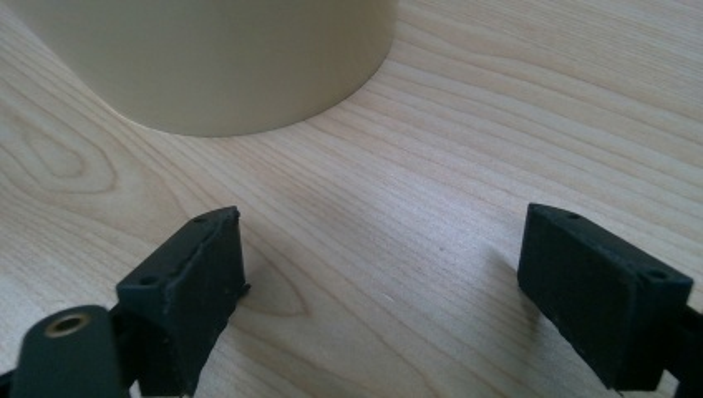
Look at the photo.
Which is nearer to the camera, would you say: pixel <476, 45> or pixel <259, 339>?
Pixel <259, 339>.
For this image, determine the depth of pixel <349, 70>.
5.0 in.
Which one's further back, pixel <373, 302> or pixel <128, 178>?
Pixel <128, 178>.
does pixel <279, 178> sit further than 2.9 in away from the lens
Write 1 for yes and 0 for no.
1
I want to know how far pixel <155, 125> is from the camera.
5.0 in.
